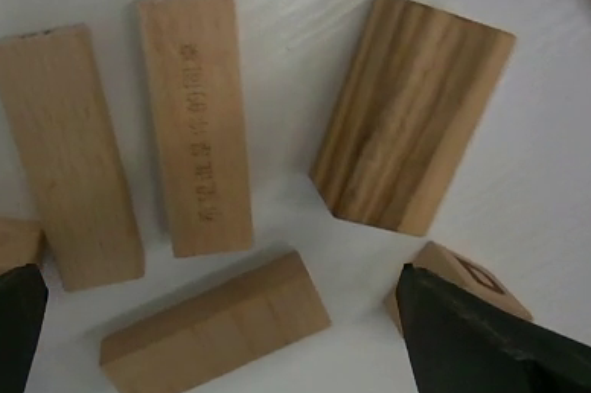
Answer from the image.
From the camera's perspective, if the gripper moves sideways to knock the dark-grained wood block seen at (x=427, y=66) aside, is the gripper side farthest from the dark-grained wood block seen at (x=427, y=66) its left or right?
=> left
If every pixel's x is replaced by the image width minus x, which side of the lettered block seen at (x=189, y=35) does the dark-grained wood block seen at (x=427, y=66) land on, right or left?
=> left
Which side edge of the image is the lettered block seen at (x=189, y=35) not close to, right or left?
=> right
